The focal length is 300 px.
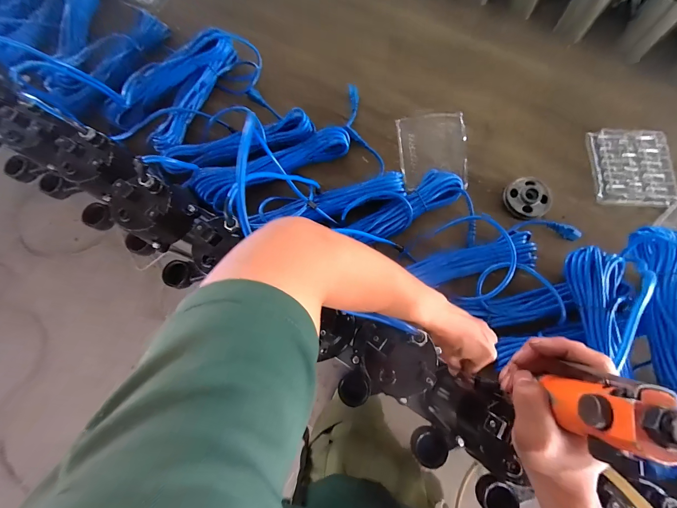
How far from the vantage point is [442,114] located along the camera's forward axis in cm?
67.6

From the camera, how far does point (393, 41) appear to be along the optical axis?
0.781m

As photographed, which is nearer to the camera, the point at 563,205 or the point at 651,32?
the point at 563,205

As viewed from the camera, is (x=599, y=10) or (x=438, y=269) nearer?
(x=438, y=269)

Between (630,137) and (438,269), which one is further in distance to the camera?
(630,137)

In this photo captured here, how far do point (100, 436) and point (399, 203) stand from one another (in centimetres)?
57.6

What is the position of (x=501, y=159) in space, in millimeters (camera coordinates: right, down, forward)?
(369, -214, 677)

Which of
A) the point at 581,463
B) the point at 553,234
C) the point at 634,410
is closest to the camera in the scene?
the point at 634,410

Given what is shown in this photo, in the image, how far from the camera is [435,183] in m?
0.615

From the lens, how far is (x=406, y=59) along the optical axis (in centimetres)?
77.4

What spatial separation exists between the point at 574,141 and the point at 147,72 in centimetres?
100.4

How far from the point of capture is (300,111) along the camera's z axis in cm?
65.7

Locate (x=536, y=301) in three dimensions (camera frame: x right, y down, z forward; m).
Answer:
(0.360, 0.086, 0.545)

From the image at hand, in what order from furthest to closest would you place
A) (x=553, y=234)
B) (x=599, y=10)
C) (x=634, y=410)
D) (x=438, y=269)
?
(x=599, y=10) > (x=553, y=234) > (x=438, y=269) > (x=634, y=410)

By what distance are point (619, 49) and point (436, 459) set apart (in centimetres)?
104.2

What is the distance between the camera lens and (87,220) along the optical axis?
64.3 cm

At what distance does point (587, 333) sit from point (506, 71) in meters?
0.613

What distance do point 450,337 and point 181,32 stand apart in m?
1.011

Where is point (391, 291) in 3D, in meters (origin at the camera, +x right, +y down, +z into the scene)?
(0.055, 0.039, 0.307)

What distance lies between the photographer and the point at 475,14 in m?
0.792

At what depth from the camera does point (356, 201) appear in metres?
0.603

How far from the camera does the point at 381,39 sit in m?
0.779

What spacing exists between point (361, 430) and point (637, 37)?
1.084m
